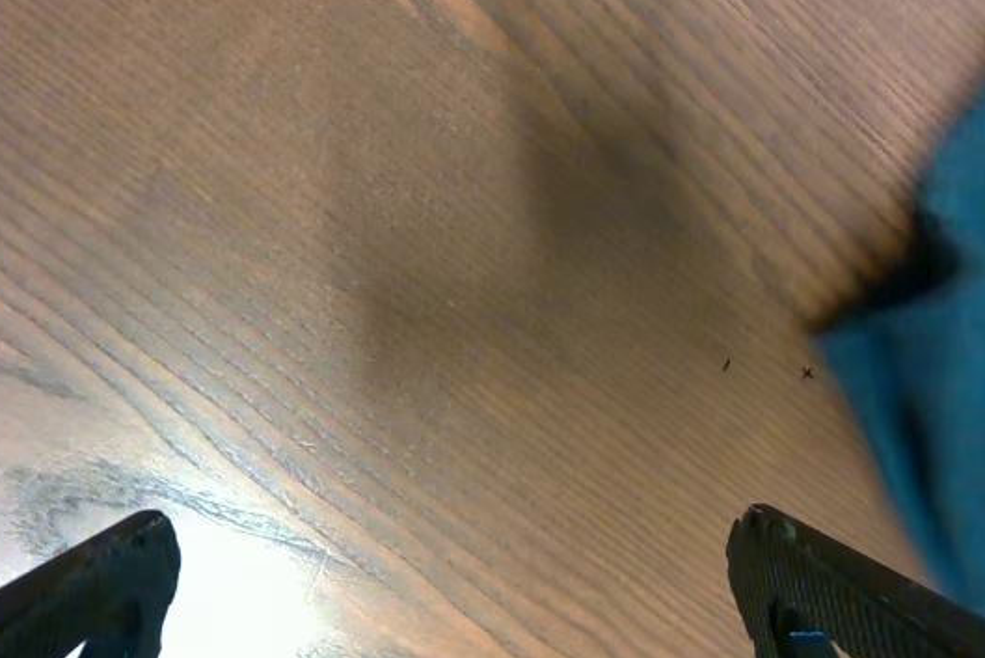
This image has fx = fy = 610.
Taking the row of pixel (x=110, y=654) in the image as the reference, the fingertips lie above it.
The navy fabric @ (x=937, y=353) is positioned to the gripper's right.
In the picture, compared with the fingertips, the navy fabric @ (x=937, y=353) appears higher.
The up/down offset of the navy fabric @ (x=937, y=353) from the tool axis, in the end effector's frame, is 0.06 meters down.
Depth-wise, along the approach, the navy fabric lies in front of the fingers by 0.17 meters.
